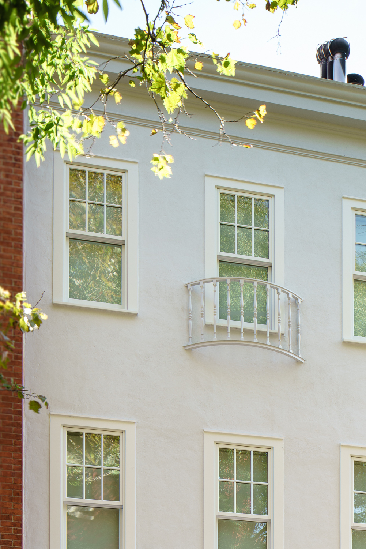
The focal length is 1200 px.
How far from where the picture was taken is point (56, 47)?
10.8m

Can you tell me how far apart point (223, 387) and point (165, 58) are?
5.91 meters

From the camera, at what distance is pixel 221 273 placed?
1617cm

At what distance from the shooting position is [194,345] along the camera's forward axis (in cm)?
1545

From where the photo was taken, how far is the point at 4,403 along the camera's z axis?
46.1 feet

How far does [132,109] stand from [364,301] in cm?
410

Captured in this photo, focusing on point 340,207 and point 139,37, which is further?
point 340,207

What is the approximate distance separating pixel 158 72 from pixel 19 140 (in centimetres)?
432

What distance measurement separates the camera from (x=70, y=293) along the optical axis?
50.0 feet

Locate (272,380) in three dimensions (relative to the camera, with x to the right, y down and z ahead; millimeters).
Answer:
(1180, 1390, 15867)

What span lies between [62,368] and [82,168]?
8.57 feet

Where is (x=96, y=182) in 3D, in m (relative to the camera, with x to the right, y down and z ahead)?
(-1.09, -1.16, 15.76)

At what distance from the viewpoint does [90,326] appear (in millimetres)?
15141

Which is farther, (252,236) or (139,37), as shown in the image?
(252,236)

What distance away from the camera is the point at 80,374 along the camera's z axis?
49.1ft

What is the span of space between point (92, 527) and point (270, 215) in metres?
4.89

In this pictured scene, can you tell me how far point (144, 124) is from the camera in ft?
52.9

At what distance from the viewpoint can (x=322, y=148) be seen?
669 inches

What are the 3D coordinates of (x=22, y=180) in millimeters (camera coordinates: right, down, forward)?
(-1893, -1100, 14780)

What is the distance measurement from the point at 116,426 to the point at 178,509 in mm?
1315
